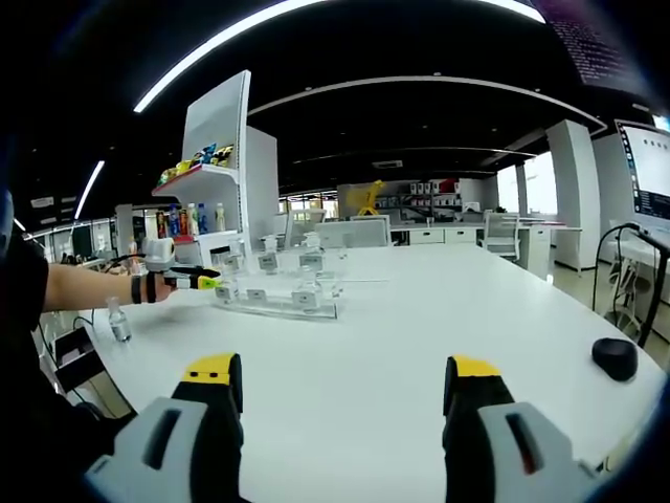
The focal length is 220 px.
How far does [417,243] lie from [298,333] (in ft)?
7.364

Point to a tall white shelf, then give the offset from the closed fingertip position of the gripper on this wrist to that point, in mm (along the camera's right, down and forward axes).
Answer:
(216, 117), offset (-930, -1032, 1056)

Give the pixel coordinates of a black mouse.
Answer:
(612,355)

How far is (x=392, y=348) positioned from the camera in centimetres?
29.2

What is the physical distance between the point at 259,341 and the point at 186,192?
4.742 ft

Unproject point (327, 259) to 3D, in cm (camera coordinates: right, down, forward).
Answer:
(-3.2, 1.3, 44.2)

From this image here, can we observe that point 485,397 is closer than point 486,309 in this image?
Yes

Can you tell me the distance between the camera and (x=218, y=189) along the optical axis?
3.981 feet

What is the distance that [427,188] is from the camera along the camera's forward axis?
5726 mm

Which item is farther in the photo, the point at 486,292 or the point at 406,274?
the point at 406,274

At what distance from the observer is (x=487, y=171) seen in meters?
5.150

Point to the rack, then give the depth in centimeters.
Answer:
[277,302], 42.8 centimeters

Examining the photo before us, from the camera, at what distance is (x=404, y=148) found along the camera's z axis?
4.613 meters

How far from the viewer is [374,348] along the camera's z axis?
29.7 cm

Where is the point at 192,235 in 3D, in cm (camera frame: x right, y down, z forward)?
(-80.0, -9.3, 97.1)

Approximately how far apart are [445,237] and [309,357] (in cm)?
235.9

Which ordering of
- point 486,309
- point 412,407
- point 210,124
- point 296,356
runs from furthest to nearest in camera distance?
point 210,124, point 486,309, point 296,356, point 412,407

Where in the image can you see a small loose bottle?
[117, 320]

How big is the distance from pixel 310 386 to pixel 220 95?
6.045 feet

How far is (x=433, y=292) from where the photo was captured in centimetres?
48.6

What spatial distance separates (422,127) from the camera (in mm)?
3726
